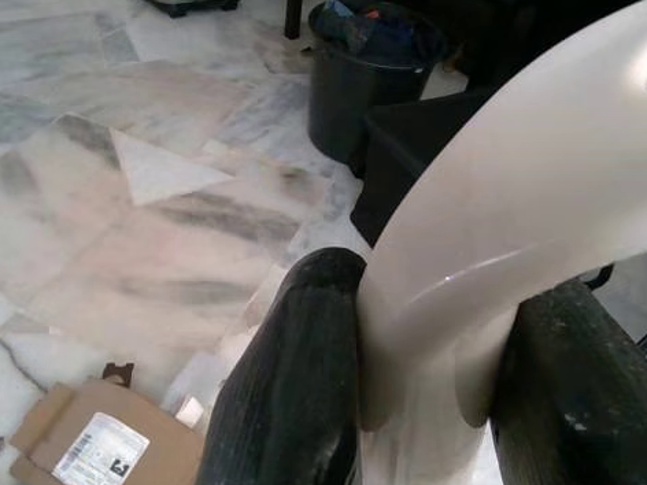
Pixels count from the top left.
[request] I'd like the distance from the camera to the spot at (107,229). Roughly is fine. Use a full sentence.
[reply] The depth of the spot at (107,229) is 1.02 m.
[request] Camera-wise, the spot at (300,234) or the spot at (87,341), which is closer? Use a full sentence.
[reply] Of the spot at (300,234) and the spot at (87,341), nearest the camera position is the spot at (87,341).
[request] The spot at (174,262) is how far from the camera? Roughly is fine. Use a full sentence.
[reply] By my estimate, the spot at (174,262) is 1.00 m from the camera.
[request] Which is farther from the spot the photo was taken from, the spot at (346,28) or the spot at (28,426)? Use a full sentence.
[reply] In terms of distance to the camera, between the spot at (346,28) and the spot at (28,426) the larger belongs to the spot at (346,28).
